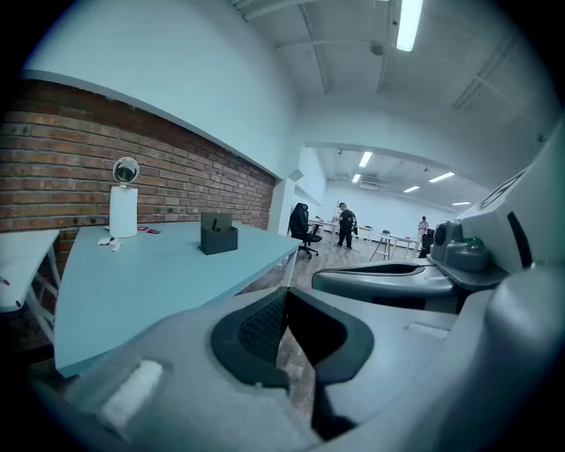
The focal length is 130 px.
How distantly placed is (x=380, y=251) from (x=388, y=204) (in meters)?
2.836

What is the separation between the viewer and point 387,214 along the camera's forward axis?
5257mm

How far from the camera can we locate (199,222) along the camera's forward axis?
977 mm

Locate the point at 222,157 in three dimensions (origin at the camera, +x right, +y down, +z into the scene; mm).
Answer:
(-544, -596, 1047)

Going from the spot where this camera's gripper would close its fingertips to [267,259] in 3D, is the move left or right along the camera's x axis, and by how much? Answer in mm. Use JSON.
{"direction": "left", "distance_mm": 79}

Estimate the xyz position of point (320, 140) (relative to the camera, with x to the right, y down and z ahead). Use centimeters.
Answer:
(56.9, -128.0, 179.3)

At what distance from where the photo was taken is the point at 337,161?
4.262 metres

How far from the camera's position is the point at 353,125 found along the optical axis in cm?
160.0

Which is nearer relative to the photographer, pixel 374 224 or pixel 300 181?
pixel 300 181

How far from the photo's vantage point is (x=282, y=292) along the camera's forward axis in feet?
0.315

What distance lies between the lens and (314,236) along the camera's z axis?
9.509ft

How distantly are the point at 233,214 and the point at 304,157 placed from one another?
4.942 ft

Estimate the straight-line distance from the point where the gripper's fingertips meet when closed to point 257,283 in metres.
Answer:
1.633

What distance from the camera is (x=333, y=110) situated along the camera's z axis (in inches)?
66.38

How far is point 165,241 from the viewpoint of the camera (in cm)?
47.4

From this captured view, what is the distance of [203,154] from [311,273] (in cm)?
207.5

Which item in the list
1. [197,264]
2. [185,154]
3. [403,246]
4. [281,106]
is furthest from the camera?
[403,246]

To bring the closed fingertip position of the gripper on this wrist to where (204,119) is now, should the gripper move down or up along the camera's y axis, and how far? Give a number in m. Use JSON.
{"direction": "up", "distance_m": 0.755}

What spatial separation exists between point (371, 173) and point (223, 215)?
19.963 ft

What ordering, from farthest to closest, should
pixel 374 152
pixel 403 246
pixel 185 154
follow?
pixel 403 246, pixel 374 152, pixel 185 154

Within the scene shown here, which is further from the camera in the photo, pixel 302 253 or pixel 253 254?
pixel 302 253

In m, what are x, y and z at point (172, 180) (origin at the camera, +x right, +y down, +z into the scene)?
(-0.742, -0.296, 0.717)

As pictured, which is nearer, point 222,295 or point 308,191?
point 222,295

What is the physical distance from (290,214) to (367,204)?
4663 mm

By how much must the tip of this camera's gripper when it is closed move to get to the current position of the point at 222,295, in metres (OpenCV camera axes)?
(-0.160, 0.125, 0.185)

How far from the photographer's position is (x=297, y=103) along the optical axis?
185.0cm

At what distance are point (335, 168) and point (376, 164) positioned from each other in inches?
61.89
